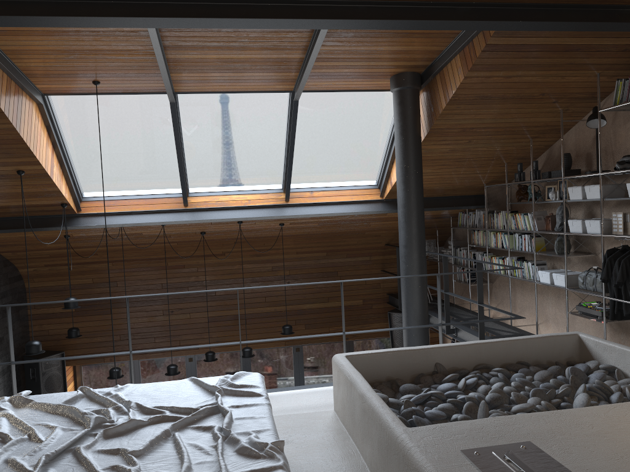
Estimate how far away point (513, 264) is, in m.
6.845
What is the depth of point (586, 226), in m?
5.456
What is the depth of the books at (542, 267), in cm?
635.4
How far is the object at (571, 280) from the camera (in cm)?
584.0
